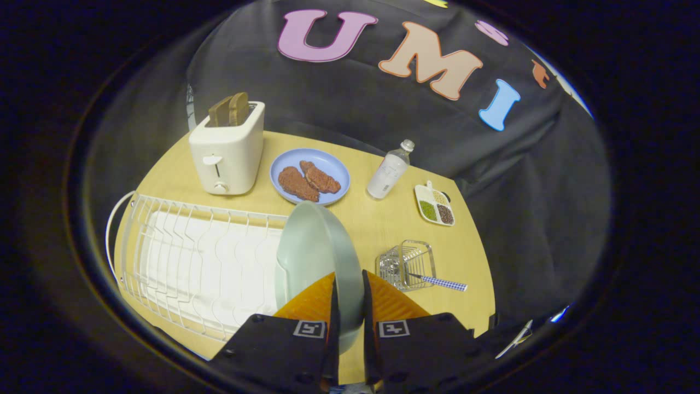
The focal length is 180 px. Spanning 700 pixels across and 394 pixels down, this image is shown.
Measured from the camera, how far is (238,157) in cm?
27.6

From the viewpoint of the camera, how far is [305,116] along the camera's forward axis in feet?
1.981

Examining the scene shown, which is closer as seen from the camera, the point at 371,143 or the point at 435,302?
the point at 435,302

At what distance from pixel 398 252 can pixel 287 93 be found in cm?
68.5

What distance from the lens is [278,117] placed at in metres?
0.597

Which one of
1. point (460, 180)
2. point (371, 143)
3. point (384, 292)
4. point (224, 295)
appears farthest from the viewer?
point (460, 180)

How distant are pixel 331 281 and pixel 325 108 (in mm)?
663

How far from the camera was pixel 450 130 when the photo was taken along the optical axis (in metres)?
0.601

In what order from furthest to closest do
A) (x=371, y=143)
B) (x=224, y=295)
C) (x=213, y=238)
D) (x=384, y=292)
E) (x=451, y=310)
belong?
1. (x=371, y=143)
2. (x=451, y=310)
3. (x=213, y=238)
4. (x=224, y=295)
5. (x=384, y=292)

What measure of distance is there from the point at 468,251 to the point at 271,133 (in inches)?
32.38

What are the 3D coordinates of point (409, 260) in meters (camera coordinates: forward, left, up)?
(0.371, -0.122, -0.144)

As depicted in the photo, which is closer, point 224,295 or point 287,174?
point 224,295

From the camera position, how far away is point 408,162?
40.0 centimetres

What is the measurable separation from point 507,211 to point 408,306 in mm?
1030

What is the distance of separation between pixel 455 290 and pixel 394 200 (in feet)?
1.146

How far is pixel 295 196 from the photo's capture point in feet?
1.319

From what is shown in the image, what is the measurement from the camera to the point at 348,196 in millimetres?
474

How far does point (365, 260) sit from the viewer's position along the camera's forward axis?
1.207ft

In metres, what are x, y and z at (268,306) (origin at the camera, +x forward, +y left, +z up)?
(0.229, 0.146, -0.199)

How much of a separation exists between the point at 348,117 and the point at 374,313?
0.693 metres

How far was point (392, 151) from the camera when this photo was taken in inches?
15.69

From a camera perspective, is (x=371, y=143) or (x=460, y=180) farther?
(x=460, y=180)

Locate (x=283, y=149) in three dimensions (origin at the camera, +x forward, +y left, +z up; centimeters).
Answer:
(51.0, 22.6, 19.7)
